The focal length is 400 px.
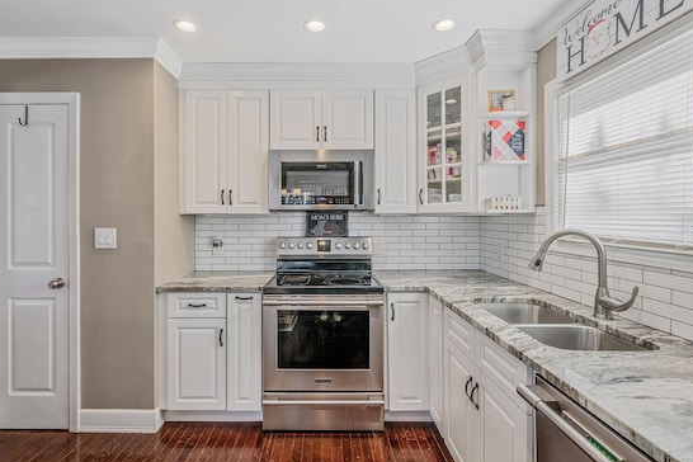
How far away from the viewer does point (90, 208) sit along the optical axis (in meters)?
2.48

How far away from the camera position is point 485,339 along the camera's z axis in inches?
69.1

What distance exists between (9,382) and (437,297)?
278 centimetres

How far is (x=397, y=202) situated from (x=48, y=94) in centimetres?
246

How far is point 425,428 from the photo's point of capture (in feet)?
8.76

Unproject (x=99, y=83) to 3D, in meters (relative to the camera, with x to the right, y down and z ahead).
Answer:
(-1.60, -0.96, 2.46)

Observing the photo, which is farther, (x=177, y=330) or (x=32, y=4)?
(x=177, y=330)

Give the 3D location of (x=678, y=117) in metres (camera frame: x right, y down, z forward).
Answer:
(1.25, -0.43, 1.56)

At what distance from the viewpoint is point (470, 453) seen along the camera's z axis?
6.37 feet

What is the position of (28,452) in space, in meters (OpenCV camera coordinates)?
(-1.86, 1.30, 2.27)

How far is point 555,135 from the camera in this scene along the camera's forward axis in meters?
2.38

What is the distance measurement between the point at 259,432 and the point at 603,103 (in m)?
2.71

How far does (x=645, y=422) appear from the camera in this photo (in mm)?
926

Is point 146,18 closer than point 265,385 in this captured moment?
Yes

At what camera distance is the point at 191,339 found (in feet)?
8.50

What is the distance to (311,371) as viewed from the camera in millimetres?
2588

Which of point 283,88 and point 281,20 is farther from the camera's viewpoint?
point 283,88

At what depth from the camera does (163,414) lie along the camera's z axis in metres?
2.63

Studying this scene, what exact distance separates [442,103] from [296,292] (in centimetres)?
169

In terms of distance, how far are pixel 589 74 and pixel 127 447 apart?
331 centimetres

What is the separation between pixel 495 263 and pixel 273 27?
2276 mm
